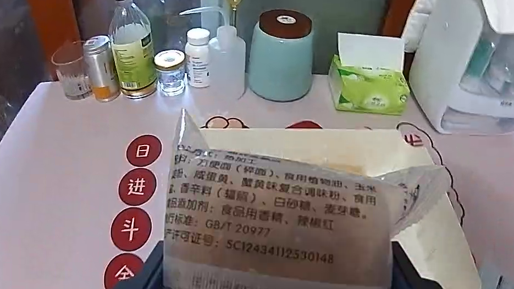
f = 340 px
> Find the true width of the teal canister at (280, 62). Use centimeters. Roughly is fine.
around 10 centimeters
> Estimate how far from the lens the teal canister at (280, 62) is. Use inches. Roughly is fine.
around 21 inches
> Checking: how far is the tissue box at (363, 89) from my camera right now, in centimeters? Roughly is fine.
around 55 centimeters
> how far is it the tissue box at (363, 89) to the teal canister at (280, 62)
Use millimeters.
around 146 millimeters
